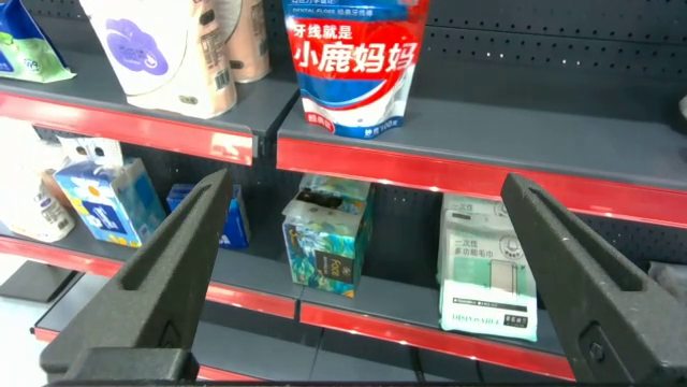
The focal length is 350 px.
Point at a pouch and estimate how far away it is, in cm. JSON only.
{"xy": [354, 65], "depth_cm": 38.6}
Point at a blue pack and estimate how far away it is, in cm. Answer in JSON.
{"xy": [107, 199], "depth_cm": 67.7}
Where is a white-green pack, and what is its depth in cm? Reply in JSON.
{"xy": [488, 273], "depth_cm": 66.7}
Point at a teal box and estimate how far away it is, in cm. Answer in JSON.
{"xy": [326, 237], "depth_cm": 59.7}
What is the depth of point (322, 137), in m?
0.44
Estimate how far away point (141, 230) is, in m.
0.74
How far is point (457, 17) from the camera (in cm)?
58.3
